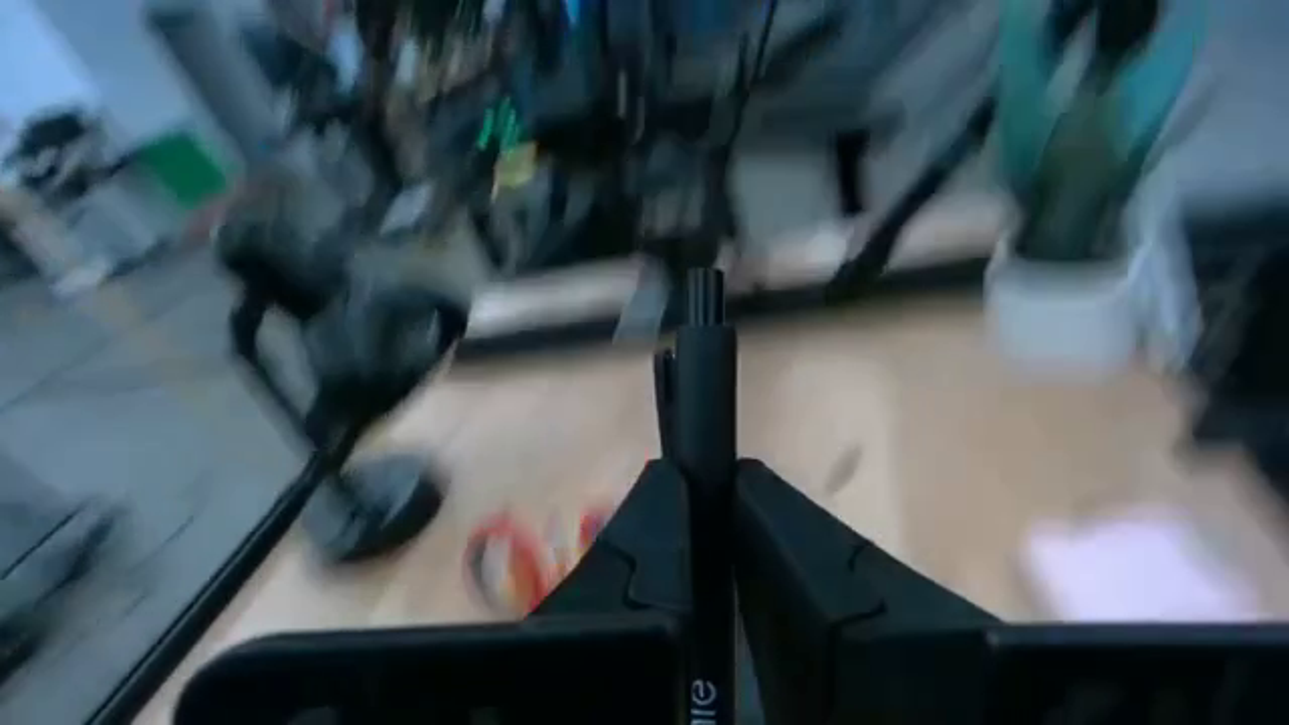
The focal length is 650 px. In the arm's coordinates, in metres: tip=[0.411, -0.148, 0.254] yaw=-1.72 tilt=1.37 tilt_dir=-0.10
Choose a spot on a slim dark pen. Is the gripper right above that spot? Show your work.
Slim dark pen: pixel (701, 464)
Going straight down, the gripper lands at: (710, 483)
Offset right in the picture ≈ 0.001 m
Offset up in the picture ≈ -0.006 m (as if seen from straight overhead; perspective puts the point's pixel above the landing spot)
Picture right, in the arm's axes = (cos(yaw), sin(yaw)) = (cos(-1.72), sin(-1.72)) = (-0.149, -0.989)
Picture up, in the arm's axes = (-sin(yaw), cos(yaw)) = (0.989, -0.149)
Move = offset right * picture right + offset up * picture up = 0.001 * (-0.149, -0.989) + (-0.006) * (0.989, -0.149) = (-0.006, 0.000) m
Target = tip + move = (0.411, -0.148) + (-0.006, 0.000) = (0.405, -0.148) m
Length of the move = sqrt((-0.006)^2 + 0.000^2) = 0.006 m
Lined up (within 0.02 m)? 0.006 < 0.02, so yes
